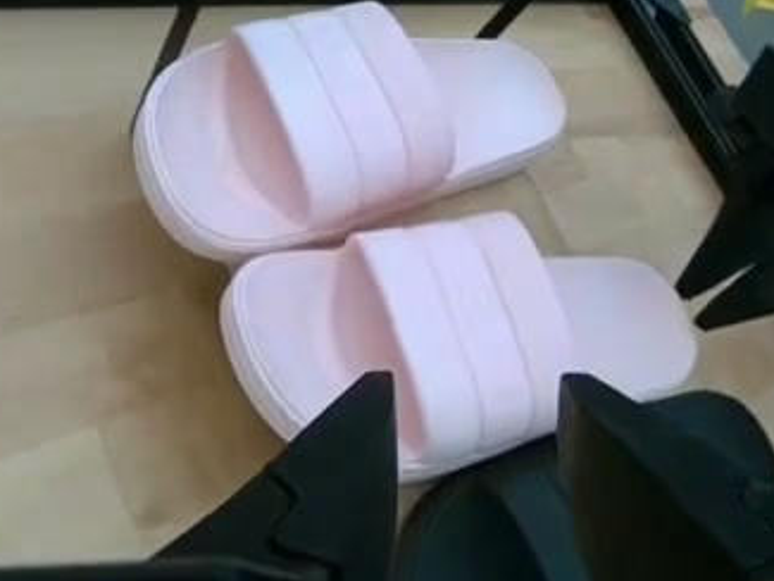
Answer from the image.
**Along the camera axes (x right, y up, z backward), how far is the pink slide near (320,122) from the camera in each direction? Give signed values in cm.**
[-3.5, 5.7, -30.6]

